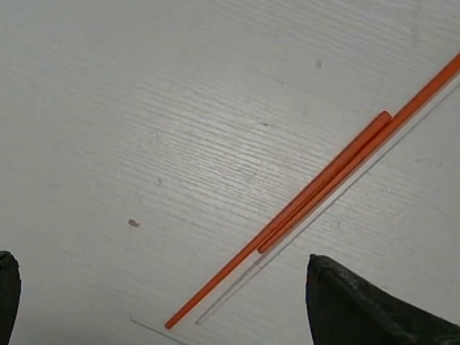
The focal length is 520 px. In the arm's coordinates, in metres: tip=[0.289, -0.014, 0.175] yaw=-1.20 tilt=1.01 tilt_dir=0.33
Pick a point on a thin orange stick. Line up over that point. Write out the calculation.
Thin orange stick: at (383, 116)
Going straight down, the gripper lands at: (157, 269)
Gap right in the picture ~ 0.140 m
Gap up in the picture ~ 0.093 m
Picture right, in the arm's axes = (cos(yaw), sin(yaw)) = (cos(-1.20), sin(-1.20)) = (0.362, -0.932)
Picture up, in the arm's axes = (-sin(yaw), cos(yaw)) = (0.932, 0.362)
Move = gap right * picture right + gap up * picture up = 0.140 * (0.362, -0.932) + 0.093 * (0.932, 0.362) = (0.137, -0.097) m
New position = tip + move = (0.289, -0.014) + (0.137, -0.097) = (0.426, -0.111) m
Length of the move = sqrt(0.137**2 + (-0.097)**2) = 0.168 m
Lined up to begin with (within 0.02 m)? 0.168 >= 0.02, so no
